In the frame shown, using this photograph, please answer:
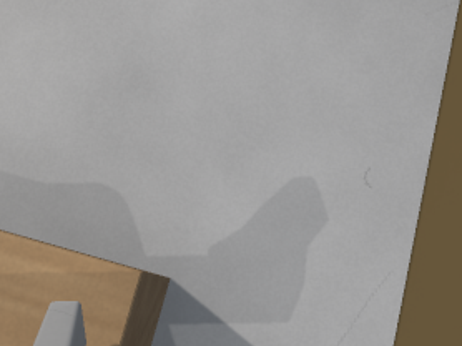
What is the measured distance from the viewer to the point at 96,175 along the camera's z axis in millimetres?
206

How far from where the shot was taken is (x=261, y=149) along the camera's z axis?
20.5cm

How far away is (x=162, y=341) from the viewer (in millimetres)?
200

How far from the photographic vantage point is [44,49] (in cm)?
21.1

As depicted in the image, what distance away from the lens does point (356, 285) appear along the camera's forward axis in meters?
0.200

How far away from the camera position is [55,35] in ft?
0.692

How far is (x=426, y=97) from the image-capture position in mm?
206
